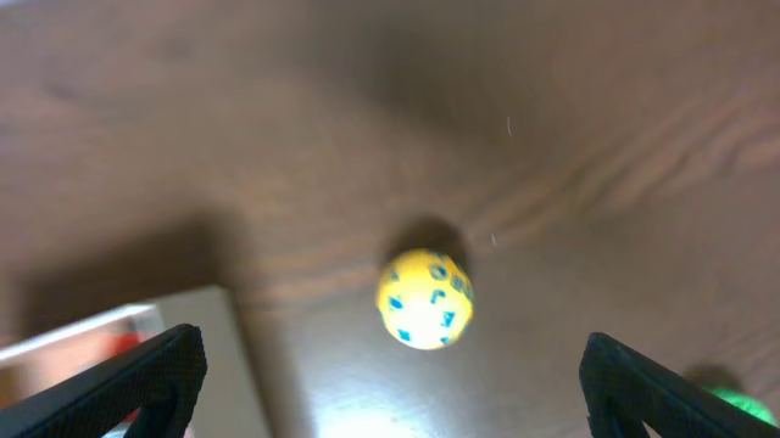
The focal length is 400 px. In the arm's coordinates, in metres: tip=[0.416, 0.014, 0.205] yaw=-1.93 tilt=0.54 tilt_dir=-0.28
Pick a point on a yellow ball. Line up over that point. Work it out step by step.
Yellow ball: pixel (423, 293)
Going straight down, the gripper lands at: (398, 300)
Gap right in the picture ≈ 0.016 m
Gap up in the picture ≈ 0.004 m
Picture right, in the arm's axes = (cos(yaw), sin(yaw)) = (cos(-1.93), sin(-1.93)) = (-0.352, -0.936)
Picture up, in the arm's axes = (-sin(yaw), cos(yaw)) = (0.936, -0.352)
Move = gap right · picture right + gap up · picture up = 0.016 · (-0.352, -0.936) + 0.004 · (0.936, -0.352) = (-0.002, -0.016) m
Target = tip + move = (0.416, 0.014) + (-0.002, -0.016) = (0.414, -0.002) m
Length of the move = √((-0.002)² + (-0.016)²) = 0.016 m
Lined up already (within 0.02 m)? 0.016 < 0.02, so yes
